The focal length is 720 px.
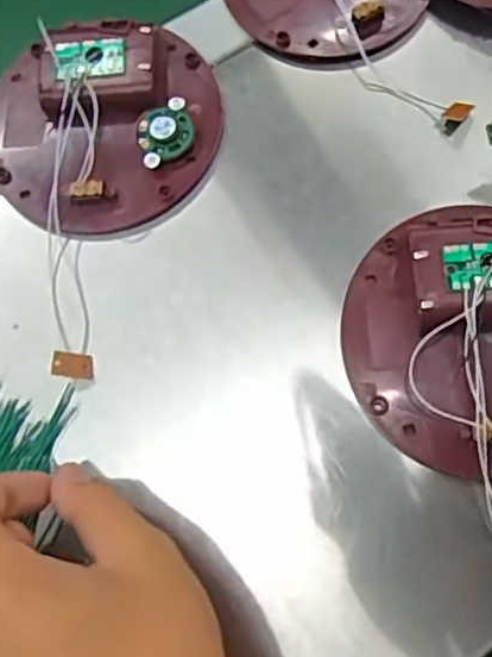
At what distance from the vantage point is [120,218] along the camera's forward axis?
36.2cm

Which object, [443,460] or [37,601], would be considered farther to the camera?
[443,460]

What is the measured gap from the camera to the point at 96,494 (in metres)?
0.31

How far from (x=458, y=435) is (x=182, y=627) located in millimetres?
133

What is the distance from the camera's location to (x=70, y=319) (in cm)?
36.2

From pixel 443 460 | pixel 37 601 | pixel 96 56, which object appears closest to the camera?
pixel 37 601

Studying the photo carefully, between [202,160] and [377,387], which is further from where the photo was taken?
[202,160]

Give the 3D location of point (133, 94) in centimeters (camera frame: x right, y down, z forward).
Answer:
(-5.7, -12.0, 36.1)

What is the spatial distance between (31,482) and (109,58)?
0.664 feet

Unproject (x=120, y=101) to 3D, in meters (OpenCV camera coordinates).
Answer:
(-0.064, -0.117, 0.364)

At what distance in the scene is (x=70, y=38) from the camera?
372 mm

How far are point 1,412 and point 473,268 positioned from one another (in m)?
0.22

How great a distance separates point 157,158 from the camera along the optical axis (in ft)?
1.18

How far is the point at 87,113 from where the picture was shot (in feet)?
1.19

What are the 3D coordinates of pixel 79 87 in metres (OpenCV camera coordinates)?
(-0.084, -0.123, 0.361)

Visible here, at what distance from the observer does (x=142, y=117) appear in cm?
36.4

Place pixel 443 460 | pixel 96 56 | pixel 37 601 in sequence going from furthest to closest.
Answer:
pixel 96 56 > pixel 443 460 > pixel 37 601

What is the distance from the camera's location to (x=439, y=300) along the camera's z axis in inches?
12.45

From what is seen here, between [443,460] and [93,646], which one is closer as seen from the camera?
[93,646]

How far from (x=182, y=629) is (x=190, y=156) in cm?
21.1

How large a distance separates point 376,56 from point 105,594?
28.1 cm

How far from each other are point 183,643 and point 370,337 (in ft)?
0.47

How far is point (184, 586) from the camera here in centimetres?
27.8
